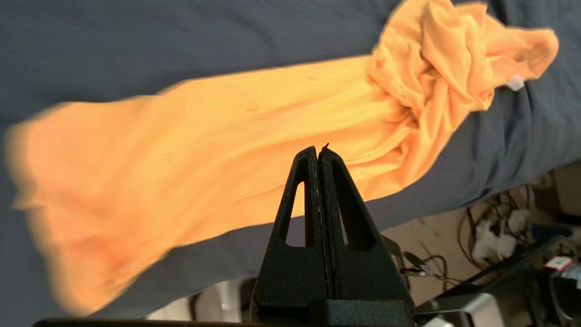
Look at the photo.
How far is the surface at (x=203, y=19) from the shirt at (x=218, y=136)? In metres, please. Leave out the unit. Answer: 0.116
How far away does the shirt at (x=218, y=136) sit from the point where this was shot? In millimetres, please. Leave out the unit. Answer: 245
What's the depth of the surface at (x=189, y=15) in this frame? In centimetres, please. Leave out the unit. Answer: 26.4
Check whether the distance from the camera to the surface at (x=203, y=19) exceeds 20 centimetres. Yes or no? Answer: Yes.
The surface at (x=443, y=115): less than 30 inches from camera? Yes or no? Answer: Yes.
